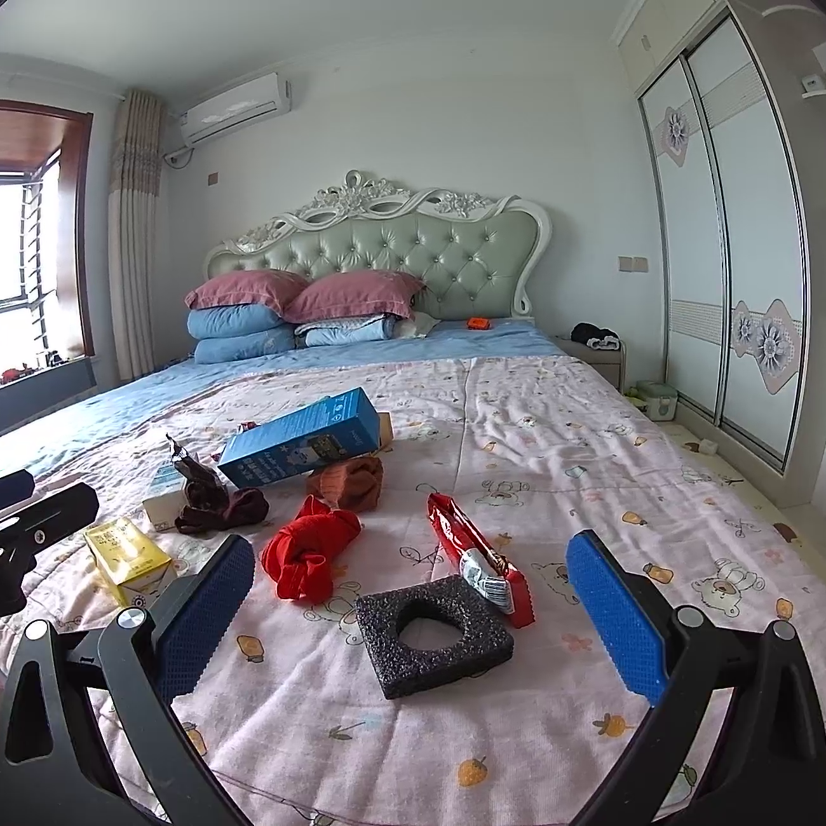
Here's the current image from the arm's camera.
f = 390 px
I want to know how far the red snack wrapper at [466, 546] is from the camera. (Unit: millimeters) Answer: Approx. 227 millimeters.
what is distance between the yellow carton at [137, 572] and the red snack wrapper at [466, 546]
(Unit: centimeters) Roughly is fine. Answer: Approx. 22 centimeters.
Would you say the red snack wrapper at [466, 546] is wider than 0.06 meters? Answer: No.
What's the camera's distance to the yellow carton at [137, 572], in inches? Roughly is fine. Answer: Approx. 8 inches.
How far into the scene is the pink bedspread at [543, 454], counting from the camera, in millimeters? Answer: Approx. 425 millimeters.
